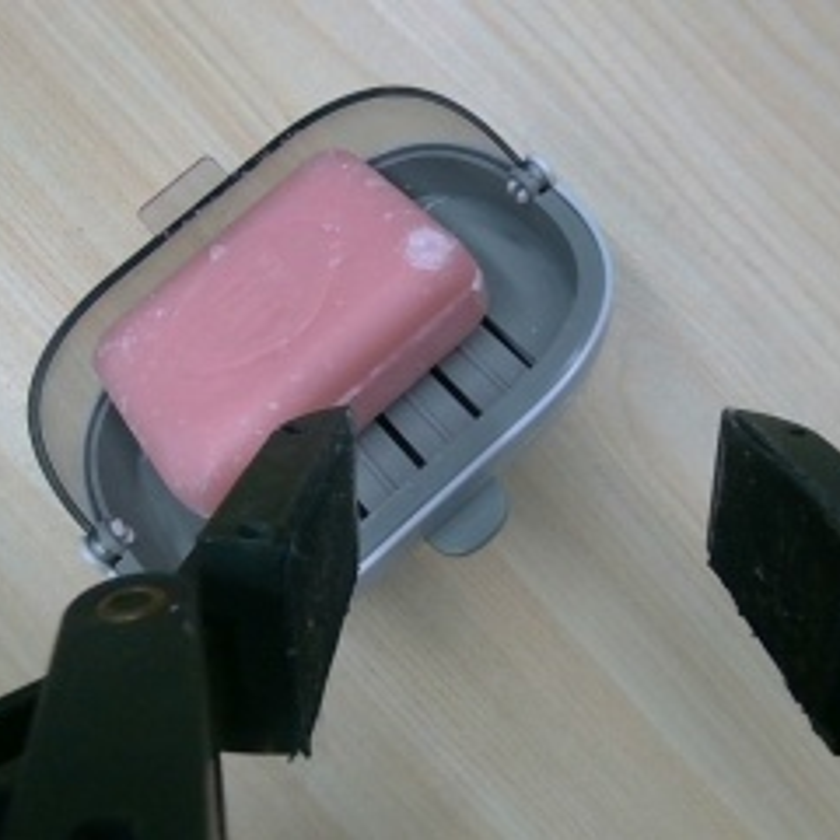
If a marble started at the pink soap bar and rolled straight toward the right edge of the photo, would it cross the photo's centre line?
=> yes
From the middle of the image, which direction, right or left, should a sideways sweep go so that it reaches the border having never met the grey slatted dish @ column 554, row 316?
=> left
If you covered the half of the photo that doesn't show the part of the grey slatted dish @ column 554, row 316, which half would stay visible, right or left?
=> right
